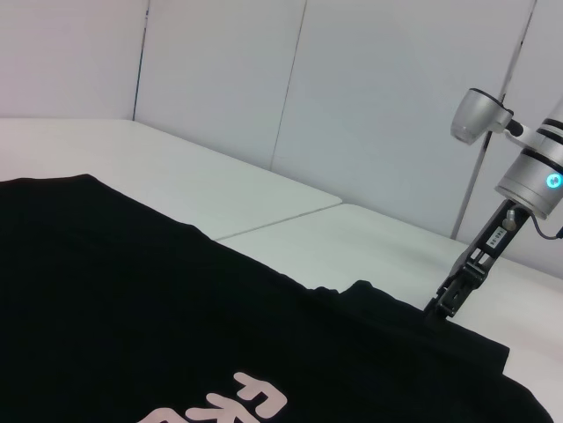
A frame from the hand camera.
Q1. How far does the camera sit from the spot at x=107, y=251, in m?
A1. about 0.564 metres

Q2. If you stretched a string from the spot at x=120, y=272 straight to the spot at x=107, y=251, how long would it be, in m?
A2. about 0.048 metres

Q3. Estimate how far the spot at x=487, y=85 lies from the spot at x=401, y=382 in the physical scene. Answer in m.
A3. about 0.589 metres

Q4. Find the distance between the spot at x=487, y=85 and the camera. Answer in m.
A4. about 0.864 metres

